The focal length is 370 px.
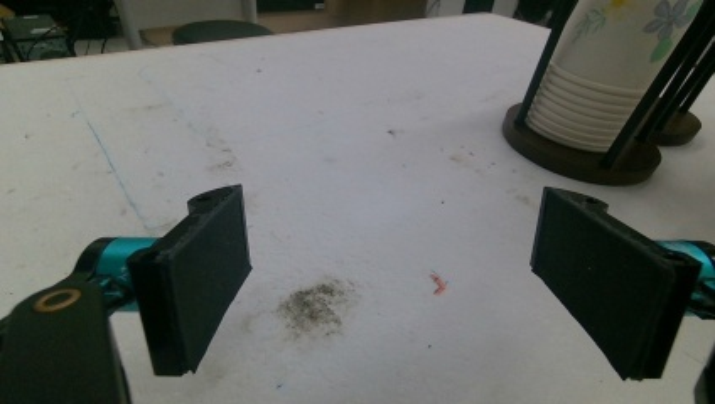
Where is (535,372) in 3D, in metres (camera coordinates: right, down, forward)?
(0.065, 0.063, 0.134)

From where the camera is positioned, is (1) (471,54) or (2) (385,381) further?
(1) (471,54)

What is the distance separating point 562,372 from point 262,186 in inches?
6.47

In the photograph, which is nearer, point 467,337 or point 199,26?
point 467,337

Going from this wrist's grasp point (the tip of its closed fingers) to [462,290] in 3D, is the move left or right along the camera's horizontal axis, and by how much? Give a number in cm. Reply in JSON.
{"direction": "right", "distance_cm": 3.7}

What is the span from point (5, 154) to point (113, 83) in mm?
110

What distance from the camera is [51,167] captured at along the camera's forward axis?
20.1 centimetres

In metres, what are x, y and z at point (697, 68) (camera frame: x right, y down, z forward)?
(0.241, -0.096, 0.259)

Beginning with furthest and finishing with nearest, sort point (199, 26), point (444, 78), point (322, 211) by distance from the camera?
point (199, 26), point (444, 78), point (322, 211)

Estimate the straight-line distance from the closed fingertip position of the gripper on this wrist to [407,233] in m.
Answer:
0.075

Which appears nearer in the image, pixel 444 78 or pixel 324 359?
pixel 324 359

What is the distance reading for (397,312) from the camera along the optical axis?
0.149m

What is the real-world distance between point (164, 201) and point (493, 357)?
16.9 centimetres

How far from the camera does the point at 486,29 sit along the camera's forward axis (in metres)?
0.595

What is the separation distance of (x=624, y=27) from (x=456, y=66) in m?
0.219

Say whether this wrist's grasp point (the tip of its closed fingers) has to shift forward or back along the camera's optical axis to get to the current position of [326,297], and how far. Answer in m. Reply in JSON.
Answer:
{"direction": "forward", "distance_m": 0.038}

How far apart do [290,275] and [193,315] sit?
3.74 inches

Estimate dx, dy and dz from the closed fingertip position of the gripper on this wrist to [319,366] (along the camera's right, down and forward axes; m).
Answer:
(-0.023, 0.050, 0.015)

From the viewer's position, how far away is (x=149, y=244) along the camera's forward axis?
6.8 cm

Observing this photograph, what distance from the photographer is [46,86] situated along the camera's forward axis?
10.93 inches

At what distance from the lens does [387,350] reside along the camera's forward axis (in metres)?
0.135

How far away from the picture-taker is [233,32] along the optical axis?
1157mm

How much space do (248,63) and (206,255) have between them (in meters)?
0.331

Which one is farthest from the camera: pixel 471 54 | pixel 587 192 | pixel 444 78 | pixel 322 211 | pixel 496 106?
pixel 471 54

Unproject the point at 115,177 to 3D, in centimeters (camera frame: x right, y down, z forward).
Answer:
(-13.3, -1.4, 19.9)

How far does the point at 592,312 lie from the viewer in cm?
7.5

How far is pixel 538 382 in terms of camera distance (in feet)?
0.429
